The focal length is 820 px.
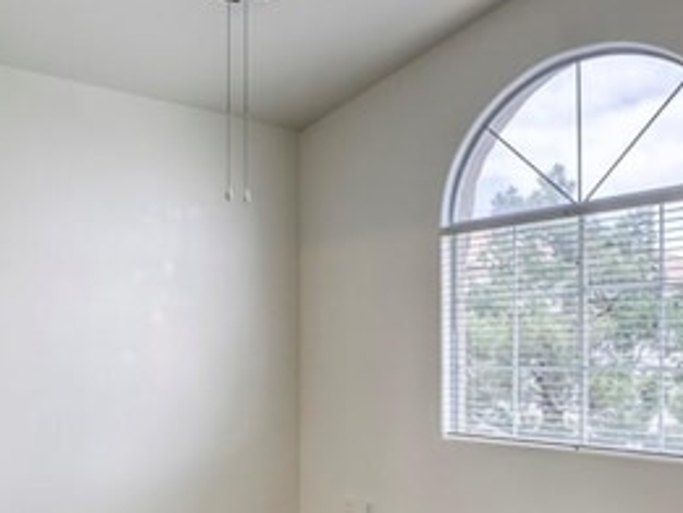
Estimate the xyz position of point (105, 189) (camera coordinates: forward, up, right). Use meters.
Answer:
(4.90, 0.41, -1.45)

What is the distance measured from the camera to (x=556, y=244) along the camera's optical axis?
4715 mm

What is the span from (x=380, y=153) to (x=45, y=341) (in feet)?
8.00

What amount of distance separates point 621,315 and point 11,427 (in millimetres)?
3254

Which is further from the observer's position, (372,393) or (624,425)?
(372,393)

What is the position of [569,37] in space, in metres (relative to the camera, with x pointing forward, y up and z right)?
(4.66, 1.08, 1.10)

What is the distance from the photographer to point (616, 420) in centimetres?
435

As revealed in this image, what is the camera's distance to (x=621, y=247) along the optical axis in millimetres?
4440

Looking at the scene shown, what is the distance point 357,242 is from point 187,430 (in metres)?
1.67

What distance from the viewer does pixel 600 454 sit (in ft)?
14.2

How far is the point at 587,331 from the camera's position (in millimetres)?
4525

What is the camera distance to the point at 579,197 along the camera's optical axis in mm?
4661

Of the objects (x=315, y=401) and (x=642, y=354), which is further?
(x=315, y=401)

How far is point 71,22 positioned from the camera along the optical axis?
424cm

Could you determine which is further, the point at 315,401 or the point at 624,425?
the point at 315,401

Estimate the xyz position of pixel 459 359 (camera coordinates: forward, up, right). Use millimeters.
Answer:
(5041, -631, 666)

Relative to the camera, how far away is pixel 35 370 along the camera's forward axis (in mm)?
4416

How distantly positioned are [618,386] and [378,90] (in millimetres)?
2365

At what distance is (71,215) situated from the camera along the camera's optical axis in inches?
185

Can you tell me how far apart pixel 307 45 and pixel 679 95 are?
6.23 feet

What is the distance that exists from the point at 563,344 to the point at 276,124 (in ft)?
8.13
